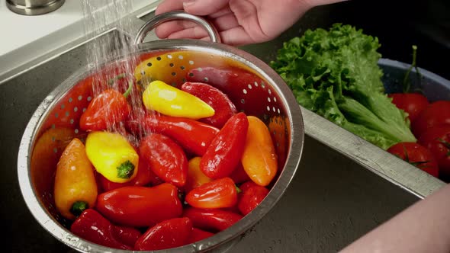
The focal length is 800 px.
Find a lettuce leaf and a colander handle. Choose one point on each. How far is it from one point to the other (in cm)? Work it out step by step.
Lettuce leaf: at (343, 82), depth ≈ 81.4 cm
Colander handle: at (176, 17), depth ≈ 73.2 cm
Difference in the image plane ≈ 17.3 cm
Depth difference = 81.4 − 73.2 = 8.2 cm
Distance = √(difference in the image plane² + depth difference²) = √(17.3² + 8.2²) = 19.1 cm
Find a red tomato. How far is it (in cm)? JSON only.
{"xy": [416, 156], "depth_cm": 78.2}
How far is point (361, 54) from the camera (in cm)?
88.2
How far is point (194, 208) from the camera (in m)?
0.64
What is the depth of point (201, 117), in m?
0.69
